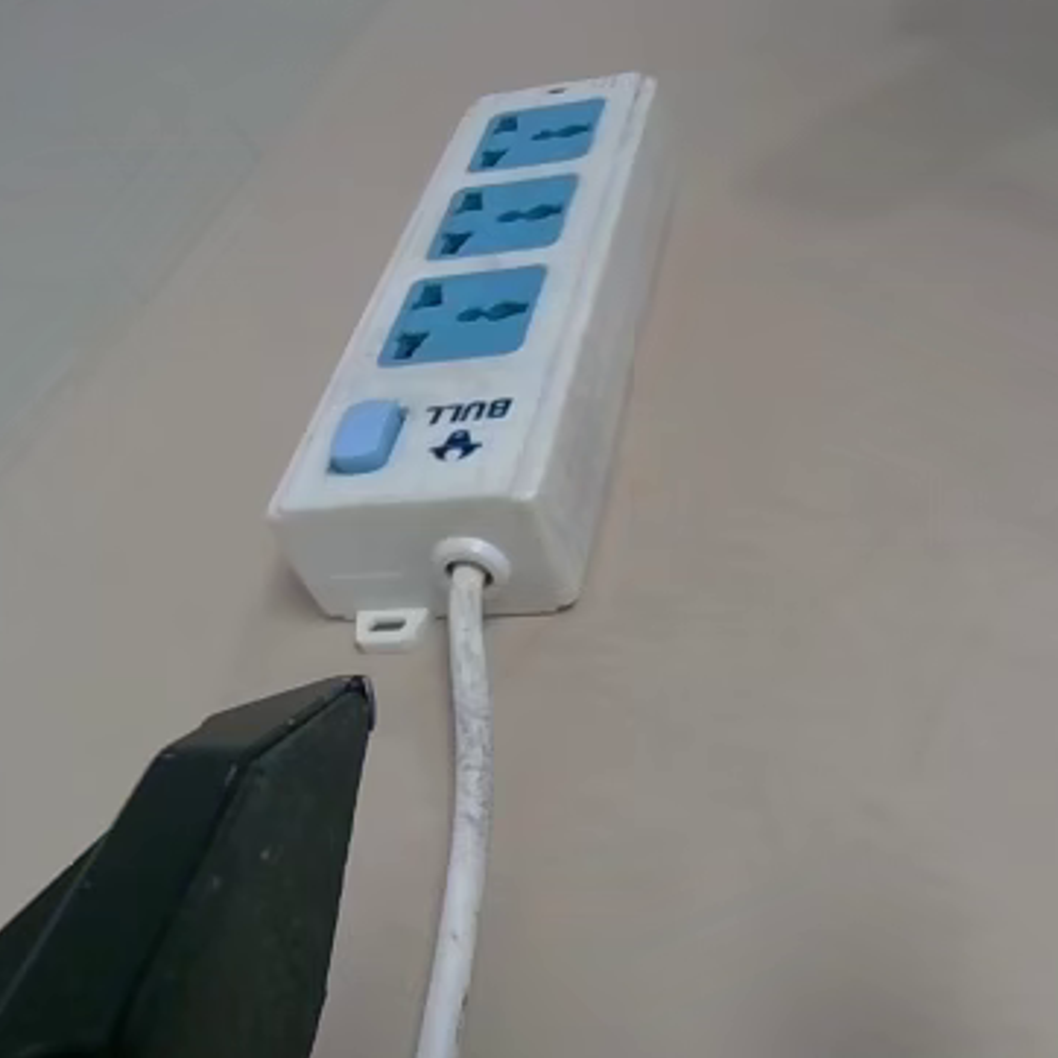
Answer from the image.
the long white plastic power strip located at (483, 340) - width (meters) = 0.064
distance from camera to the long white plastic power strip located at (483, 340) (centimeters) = 24.3
